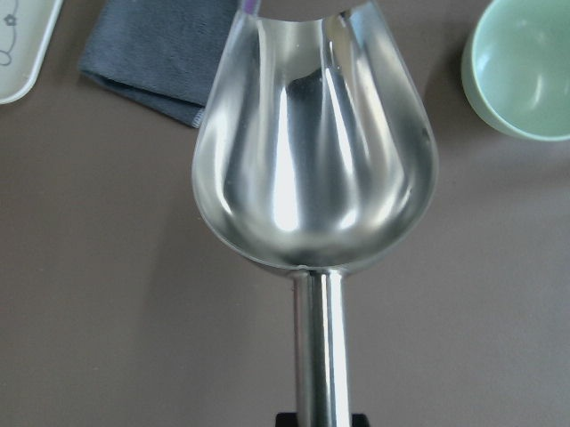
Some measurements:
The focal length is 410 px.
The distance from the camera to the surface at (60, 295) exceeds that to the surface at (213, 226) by 8.9 in.
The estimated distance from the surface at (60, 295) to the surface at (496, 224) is 15.9 in.
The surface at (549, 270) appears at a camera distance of 15.5 in.
